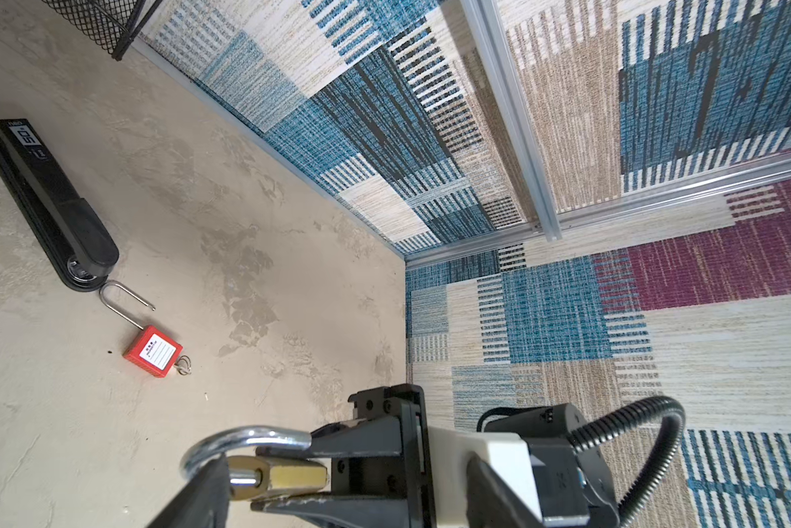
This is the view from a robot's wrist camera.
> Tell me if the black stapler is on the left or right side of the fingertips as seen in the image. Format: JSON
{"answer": "left"}
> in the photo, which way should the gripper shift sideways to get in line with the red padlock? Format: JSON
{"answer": "left"}
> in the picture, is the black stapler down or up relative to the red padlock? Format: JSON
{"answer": "up"}
